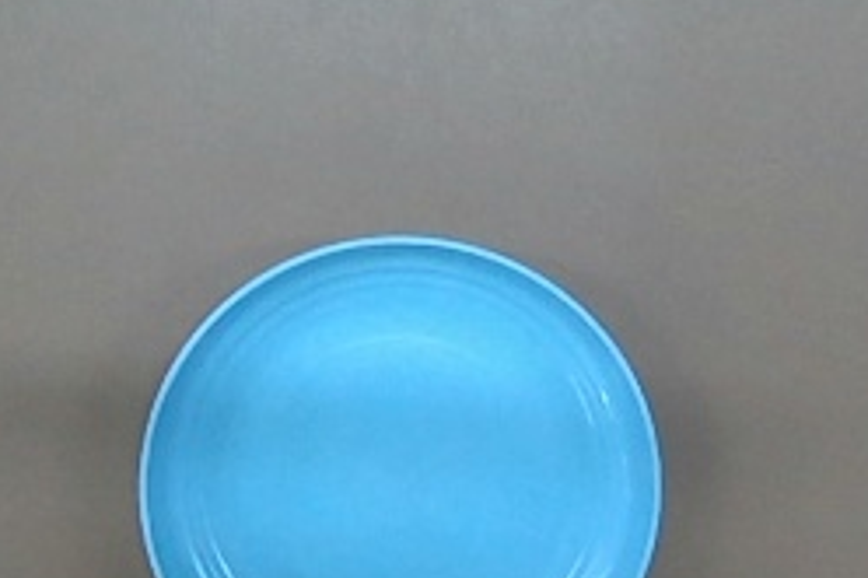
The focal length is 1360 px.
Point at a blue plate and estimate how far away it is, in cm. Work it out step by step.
Location: (400, 467)
Edge pixels: (141, 488), (659, 488)
Size in pixels = 659 - 141 = 518 px
Real size ≈ 19.6 cm
Depth = focal length * real size / size in pixels = 1360 * 19.6 / 518 = 51.5 cm
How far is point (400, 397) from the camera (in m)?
0.524
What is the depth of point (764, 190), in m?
0.514
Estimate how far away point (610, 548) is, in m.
0.527
